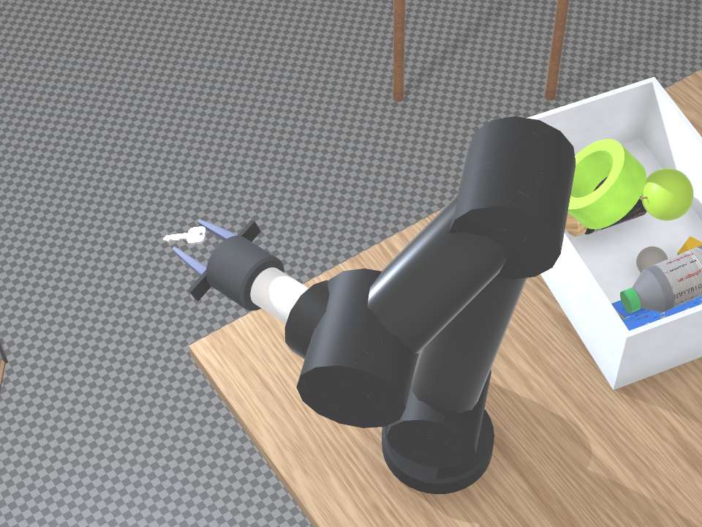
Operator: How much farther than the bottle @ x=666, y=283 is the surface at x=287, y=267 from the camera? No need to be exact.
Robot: Approximately 1.4 m.
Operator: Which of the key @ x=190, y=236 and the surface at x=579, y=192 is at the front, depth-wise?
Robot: The key @ x=190, y=236.
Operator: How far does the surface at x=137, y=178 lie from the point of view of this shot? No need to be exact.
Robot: Approximately 3.2 m.
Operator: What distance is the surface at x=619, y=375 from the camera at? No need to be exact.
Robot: Approximately 1.7 m.
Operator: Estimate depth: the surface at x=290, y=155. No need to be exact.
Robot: Approximately 3.3 m.
